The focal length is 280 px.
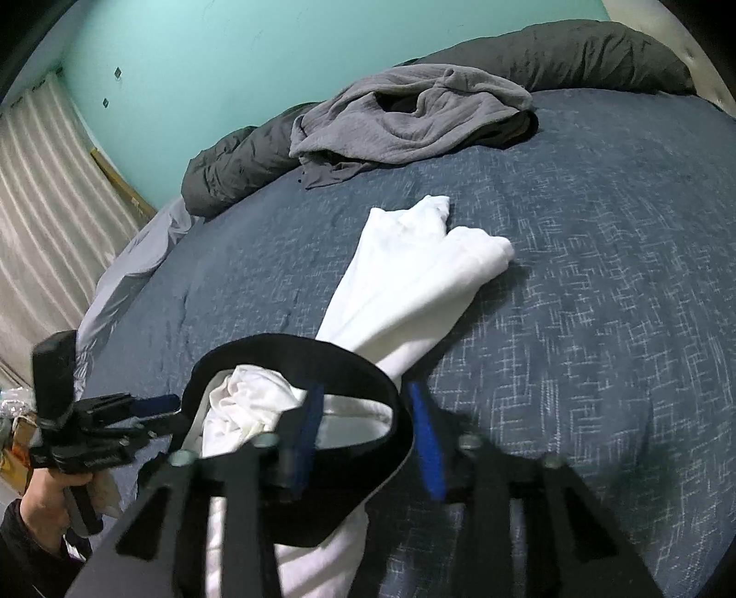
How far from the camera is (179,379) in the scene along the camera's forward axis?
31.8 centimetres

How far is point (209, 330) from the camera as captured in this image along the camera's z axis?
35.0 cm

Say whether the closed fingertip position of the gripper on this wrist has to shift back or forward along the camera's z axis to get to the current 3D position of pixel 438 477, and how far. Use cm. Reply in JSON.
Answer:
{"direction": "back", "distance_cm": 6.1}

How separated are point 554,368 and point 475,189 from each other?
0.228 meters

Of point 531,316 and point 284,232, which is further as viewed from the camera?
point 284,232

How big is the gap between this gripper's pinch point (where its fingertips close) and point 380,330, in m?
0.048

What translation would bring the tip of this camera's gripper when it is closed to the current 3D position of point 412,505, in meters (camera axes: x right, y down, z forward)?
(0.024, 0.068, 0.001)

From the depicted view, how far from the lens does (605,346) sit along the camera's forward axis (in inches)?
4.93

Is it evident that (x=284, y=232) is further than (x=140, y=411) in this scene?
Yes

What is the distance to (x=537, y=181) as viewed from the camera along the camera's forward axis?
243mm

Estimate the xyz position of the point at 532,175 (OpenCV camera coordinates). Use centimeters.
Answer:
(18.8, -15.9, 25.3)

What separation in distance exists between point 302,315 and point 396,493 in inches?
7.27

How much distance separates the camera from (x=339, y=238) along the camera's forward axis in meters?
0.339

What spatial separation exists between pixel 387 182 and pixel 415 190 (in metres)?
0.075

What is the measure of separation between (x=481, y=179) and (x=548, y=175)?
0.083 meters

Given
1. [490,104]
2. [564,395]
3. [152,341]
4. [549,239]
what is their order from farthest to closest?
1. [152,341]
2. [490,104]
3. [549,239]
4. [564,395]

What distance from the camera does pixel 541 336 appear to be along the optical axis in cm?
15.2

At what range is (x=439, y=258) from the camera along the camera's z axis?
0.183 meters

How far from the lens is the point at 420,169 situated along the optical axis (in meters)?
0.379

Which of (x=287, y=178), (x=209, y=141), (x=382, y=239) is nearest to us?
(x=382, y=239)

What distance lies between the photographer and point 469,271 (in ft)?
0.537

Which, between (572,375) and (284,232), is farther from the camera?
(284,232)

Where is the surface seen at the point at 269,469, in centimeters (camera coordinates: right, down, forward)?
(-2.9, 4.5, 7.1)

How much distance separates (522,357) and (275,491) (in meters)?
0.150

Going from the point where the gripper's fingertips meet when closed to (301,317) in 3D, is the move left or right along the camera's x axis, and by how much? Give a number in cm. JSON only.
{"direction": "left", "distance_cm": 6.5}

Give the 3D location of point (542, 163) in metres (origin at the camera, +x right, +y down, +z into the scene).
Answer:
(0.213, -0.185, 0.260)

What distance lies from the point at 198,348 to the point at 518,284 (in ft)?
1.250
